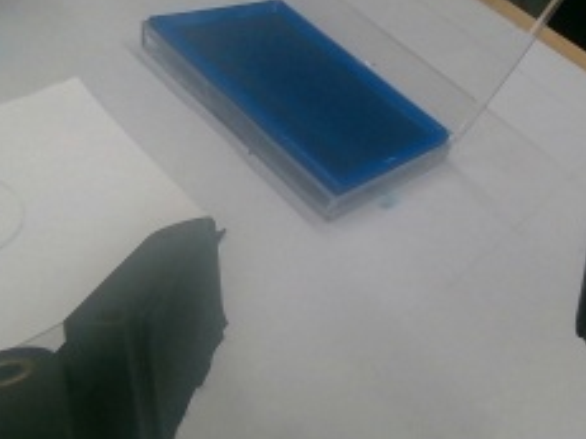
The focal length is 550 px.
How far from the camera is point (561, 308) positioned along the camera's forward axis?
0.222 metres

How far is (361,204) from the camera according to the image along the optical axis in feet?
0.779

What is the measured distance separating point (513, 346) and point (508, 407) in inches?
1.09

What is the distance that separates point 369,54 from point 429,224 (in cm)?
11.6

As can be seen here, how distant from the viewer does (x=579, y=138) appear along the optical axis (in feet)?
1.080

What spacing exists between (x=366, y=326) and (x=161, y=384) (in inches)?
4.97

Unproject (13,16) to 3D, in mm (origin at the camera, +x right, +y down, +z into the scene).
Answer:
(-128, -94, 274)

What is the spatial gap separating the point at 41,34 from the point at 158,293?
0.234 metres

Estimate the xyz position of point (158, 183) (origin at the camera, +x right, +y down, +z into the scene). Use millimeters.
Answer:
(-51, -13, 221)

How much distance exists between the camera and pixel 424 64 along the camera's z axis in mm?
286

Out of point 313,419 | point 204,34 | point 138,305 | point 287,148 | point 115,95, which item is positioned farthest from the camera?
point 204,34

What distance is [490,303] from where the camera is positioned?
0.215 m

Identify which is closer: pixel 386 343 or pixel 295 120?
pixel 386 343

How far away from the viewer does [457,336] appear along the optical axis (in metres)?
0.200

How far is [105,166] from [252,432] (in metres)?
0.118

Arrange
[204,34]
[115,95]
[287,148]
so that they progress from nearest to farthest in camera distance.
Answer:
[287,148], [115,95], [204,34]

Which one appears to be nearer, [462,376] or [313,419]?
[313,419]

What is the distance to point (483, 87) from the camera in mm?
265

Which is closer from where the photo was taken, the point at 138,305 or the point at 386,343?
the point at 138,305

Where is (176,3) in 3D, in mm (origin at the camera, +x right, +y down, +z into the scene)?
(-64, -120, 320)

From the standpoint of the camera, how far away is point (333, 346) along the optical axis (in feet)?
0.610

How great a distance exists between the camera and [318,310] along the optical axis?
0.195 metres

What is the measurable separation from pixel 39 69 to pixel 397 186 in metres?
0.164
